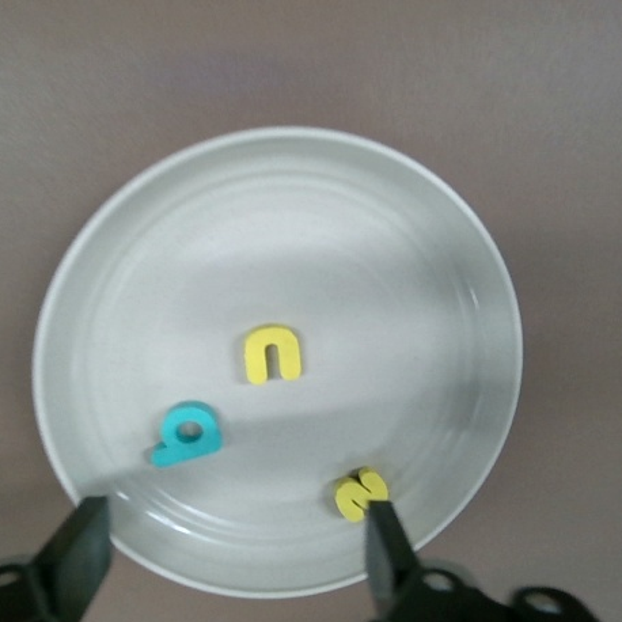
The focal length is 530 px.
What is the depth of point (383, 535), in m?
0.129
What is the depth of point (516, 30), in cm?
21.9
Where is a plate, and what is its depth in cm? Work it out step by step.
Location: (317, 234)
Edge pixels: (59, 479), (492, 243)
Size in the image = √((492 − 59)² + (479 − 243)²) = 493 px
Physical size ≈ 19.6 cm
Depth = focal length × physical size ÷ size in the image = 530 × 19.6 ÷ 493 = 21.1 cm
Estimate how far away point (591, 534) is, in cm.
28.1
